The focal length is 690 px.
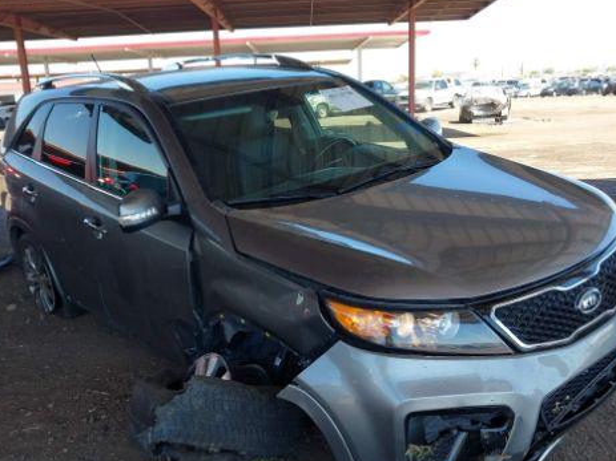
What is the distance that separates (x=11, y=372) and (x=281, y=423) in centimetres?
235

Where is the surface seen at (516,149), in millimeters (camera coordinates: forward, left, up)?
(14825, -4424, 1713)

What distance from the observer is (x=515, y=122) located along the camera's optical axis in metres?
24.0

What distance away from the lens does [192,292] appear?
3.10 meters

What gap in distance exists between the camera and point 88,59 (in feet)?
140

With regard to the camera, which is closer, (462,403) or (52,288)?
(462,403)

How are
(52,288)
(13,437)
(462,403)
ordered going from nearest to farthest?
1. (462,403)
2. (13,437)
3. (52,288)

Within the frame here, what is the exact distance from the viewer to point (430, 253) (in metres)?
2.48

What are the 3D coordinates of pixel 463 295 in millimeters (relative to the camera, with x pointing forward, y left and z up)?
(2315, -521, -219)

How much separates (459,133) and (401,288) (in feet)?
62.3

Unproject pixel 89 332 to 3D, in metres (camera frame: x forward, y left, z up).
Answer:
(4.89, 1.57, -0.74)

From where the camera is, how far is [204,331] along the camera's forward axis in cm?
308

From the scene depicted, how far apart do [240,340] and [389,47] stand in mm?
42171

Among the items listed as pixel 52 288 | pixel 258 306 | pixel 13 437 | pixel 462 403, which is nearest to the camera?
pixel 462 403

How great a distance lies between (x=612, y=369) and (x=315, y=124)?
6.78 ft

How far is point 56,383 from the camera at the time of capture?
162 inches

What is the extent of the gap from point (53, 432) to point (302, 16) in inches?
781

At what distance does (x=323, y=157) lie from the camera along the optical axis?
368 cm

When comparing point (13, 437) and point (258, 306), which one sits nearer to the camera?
point (258, 306)

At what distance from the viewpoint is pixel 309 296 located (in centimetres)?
247

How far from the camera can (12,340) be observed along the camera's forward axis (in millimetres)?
4837

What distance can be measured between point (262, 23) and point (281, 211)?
2158 centimetres
